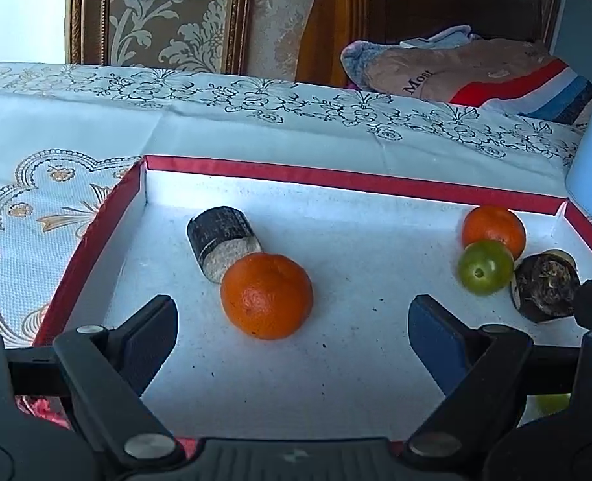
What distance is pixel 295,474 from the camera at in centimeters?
5.8
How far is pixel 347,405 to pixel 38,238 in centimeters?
20.2
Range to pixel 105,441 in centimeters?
6.4
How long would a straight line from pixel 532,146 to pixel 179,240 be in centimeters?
44.8
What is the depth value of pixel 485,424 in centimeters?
6.7
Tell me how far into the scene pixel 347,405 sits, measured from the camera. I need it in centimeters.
21.0
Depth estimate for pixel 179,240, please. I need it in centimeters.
28.6
